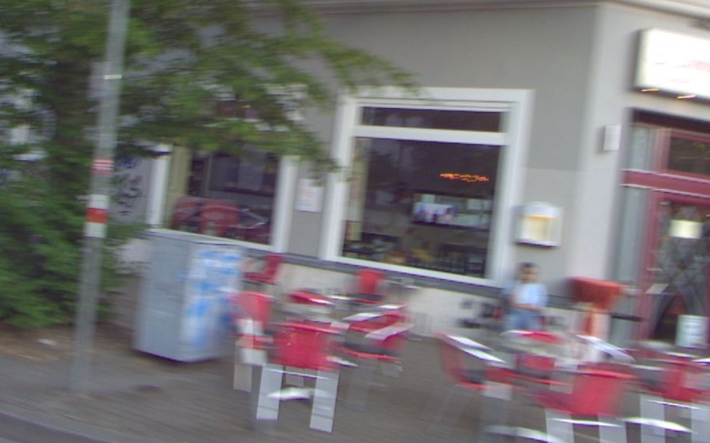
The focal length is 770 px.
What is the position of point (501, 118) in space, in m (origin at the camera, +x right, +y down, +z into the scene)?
(2.19, -1.51, 11.92)

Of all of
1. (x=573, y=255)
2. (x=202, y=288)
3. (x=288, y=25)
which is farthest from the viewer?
(x=573, y=255)

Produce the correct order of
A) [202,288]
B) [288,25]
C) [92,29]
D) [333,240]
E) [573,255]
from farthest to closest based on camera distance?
[333,240] > [573,255] > [288,25] > [202,288] > [92,29]

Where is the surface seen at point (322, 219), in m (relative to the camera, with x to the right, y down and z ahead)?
(-0.50, -0.04, 11.51)

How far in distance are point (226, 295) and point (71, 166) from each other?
1890 millimetres

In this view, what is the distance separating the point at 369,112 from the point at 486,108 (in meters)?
2.08

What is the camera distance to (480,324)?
10.2m

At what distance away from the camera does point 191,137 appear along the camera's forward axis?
6.82m

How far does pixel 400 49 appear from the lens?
11092mm

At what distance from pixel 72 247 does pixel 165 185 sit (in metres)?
6.15

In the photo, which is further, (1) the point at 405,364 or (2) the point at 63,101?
(1) the point at 405,364

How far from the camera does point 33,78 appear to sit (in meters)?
6.57

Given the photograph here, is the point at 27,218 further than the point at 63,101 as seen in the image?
No

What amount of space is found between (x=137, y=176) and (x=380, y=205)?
594cm

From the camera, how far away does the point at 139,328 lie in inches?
318

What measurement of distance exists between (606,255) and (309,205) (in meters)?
4.22

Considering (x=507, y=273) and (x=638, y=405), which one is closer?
(x=638, y=405)

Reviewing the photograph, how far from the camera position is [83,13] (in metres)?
6.07

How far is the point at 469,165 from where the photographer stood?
1636 cm

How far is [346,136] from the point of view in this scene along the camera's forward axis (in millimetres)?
11391

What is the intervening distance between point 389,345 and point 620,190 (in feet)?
15.4

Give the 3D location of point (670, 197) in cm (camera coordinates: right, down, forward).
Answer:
(412, -31, 1053)

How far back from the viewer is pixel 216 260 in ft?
22.3
